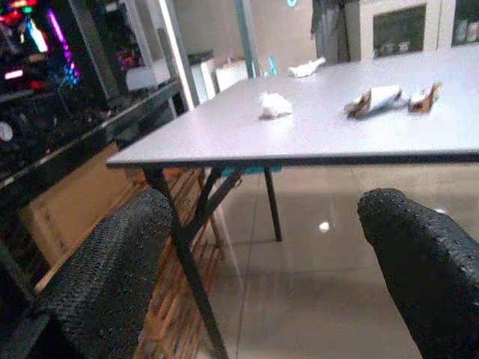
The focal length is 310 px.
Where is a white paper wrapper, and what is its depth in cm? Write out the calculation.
Location: (275, 106)
Edge pixels: (261, 105), (291, 105)
Size in the image = 291 - 261 = 30 px
Physical size: about 5.9 cm
Depth = focal length * physical size / size in the image = 310 * 5.9 / 30 = 61.0 cm
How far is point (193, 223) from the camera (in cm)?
72.0
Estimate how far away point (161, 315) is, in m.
0.745
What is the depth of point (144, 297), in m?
0.077
